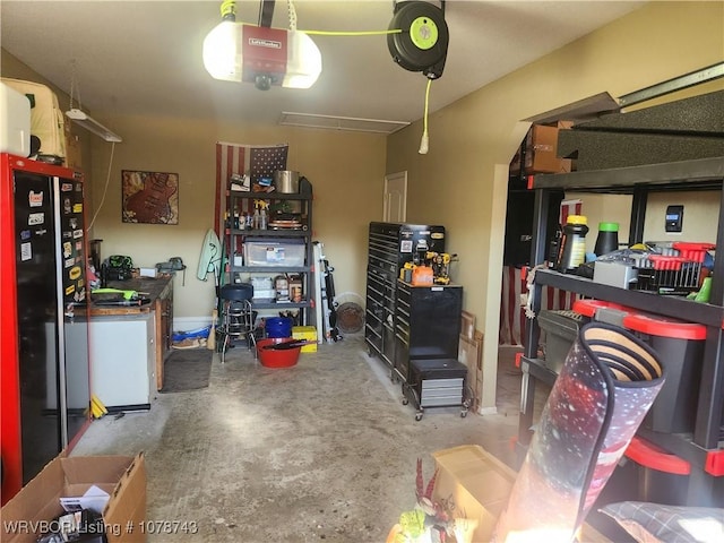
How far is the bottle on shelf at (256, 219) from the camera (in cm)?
524.2
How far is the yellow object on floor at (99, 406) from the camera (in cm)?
330.7
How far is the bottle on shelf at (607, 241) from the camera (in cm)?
179.1
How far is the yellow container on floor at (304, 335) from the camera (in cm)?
518.0
